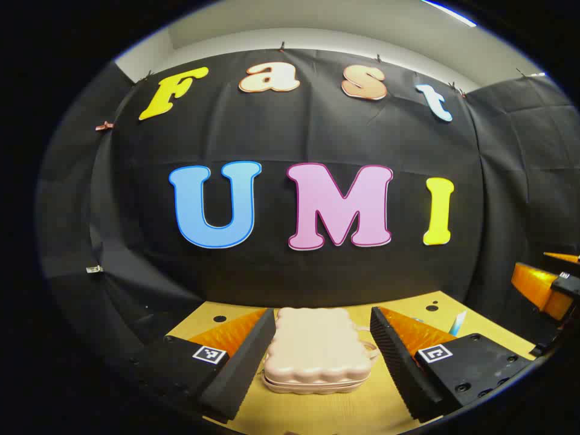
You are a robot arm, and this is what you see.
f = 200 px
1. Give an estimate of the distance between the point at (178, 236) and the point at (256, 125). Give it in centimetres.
51.0
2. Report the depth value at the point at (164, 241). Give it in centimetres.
62.8
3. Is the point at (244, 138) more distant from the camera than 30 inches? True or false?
False.
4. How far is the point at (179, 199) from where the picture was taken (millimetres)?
586
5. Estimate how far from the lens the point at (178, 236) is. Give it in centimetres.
62.2
